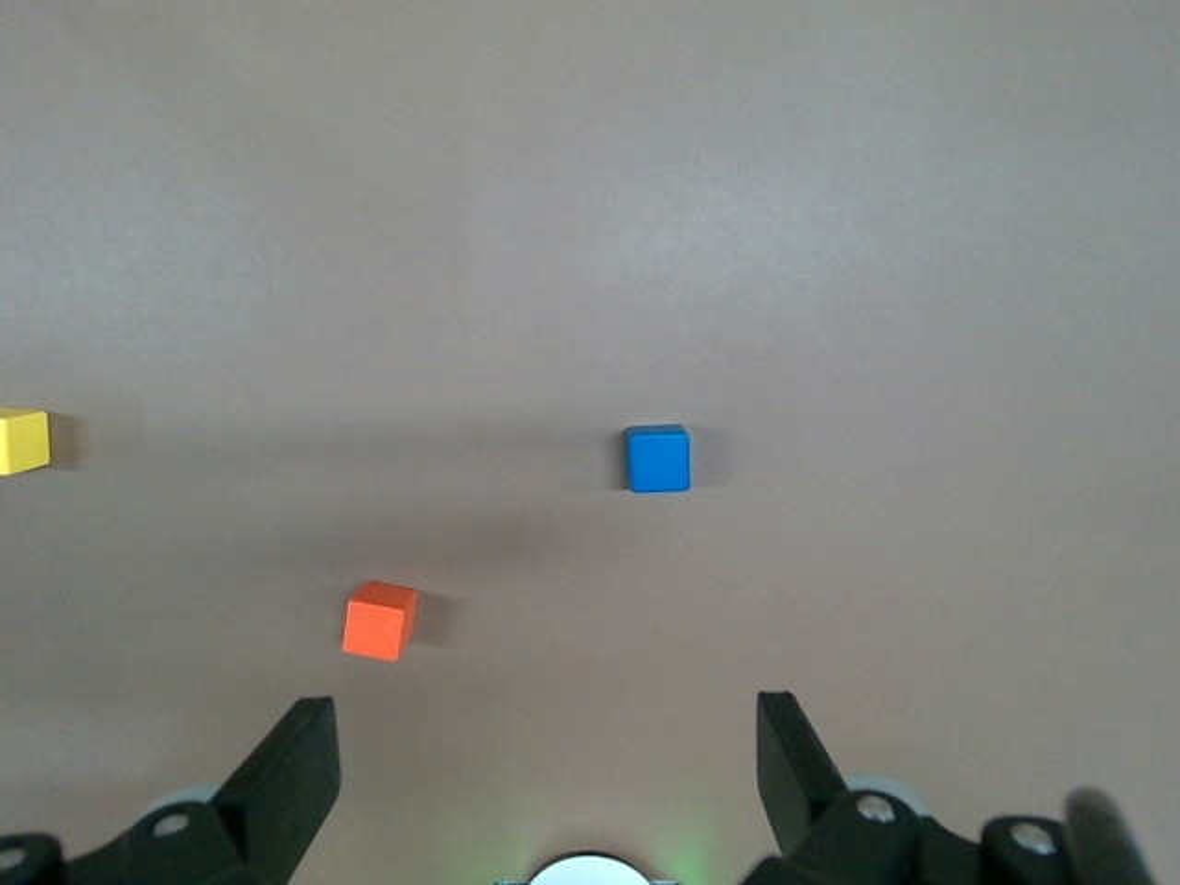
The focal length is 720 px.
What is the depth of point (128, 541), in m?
0.664
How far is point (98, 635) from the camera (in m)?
0.682
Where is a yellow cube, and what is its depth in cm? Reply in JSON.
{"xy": [23, 428], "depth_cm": 61.4}
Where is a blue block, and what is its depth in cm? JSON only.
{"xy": [660, 447], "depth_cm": 58.7}
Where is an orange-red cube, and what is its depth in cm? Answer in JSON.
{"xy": [378, 625], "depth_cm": 62.2}
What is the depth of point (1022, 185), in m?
0.588
